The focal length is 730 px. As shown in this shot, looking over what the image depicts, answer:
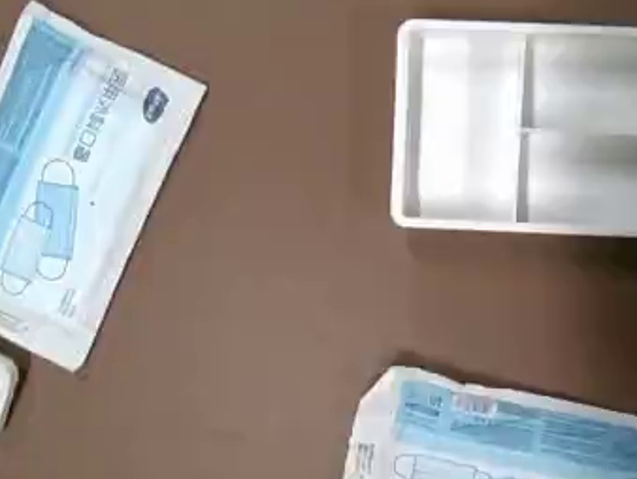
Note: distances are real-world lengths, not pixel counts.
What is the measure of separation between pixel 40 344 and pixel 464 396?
13.25 inches

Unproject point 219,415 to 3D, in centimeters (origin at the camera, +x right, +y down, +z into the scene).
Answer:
(-7.7, 14.0, 58.9)

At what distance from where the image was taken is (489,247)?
0.541 meters

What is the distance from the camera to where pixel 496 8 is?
0.529 metres

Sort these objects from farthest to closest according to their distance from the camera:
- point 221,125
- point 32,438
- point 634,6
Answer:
point 32,438 > point 221,125 > point 634,6

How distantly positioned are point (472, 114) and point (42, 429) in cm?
42.3

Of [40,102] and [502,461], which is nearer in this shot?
[502,461]

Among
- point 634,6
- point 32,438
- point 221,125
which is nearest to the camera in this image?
point 634,6

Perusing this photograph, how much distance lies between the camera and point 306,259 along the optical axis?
0.568 m

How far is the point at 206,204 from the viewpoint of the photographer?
58.0cm

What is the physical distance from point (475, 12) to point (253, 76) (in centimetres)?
17.2

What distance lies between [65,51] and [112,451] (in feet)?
1.030

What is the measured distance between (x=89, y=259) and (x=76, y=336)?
0.207ft

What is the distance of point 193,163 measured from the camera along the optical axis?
1.903 feet

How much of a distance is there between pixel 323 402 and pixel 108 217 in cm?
21.8

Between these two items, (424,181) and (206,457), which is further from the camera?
(206,457)

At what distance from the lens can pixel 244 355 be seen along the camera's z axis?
1.911ft

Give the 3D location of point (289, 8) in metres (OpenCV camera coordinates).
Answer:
(-0.020, -0.171, 0.559)

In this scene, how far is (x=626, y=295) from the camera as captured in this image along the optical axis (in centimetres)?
52.3

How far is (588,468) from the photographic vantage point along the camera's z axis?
52.4 centimetres

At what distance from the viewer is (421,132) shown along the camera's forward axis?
1.785ft

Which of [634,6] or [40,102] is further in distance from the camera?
[40,102]

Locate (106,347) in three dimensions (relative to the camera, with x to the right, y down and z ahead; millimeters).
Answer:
(-165, 86, 603)
